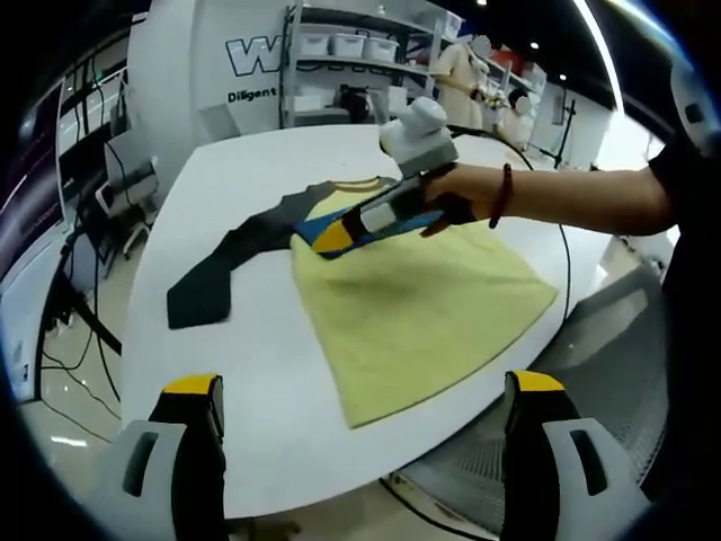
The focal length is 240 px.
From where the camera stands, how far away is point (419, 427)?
0.174 meters

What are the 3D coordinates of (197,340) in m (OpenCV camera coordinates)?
(-0.184, 0.077, 0.206)

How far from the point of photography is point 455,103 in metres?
1.329

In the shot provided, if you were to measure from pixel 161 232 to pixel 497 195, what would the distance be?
0.542 m

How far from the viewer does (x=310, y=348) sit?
22.3 centimetres

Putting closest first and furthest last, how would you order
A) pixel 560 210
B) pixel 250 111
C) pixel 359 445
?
pixel 359 445
pixel 560 210
pixel 250 111

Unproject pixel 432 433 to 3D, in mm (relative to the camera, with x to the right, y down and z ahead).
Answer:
(59, 144, 170)

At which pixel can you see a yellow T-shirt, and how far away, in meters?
(417,299), 0.281 meters

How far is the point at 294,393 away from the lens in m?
0.188

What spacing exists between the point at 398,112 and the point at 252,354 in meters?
2.744

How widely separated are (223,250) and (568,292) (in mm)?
563

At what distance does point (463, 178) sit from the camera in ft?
0.709

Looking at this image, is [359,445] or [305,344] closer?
[359,445]

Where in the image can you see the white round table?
[225, 192]

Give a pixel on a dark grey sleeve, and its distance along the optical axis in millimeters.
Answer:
(225, 265), 281 millimeters

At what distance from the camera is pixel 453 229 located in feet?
1.323

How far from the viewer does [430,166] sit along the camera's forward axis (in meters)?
0.210

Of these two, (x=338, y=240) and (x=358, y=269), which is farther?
(x=358, y=269)

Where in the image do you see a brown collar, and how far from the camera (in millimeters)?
(358, 183), 496 millimeters

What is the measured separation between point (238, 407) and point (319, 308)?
13.9 centimetres

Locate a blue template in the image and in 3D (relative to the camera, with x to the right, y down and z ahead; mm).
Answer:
(308, 229), at (-86, -62, 348)

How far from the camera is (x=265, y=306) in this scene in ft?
0.829
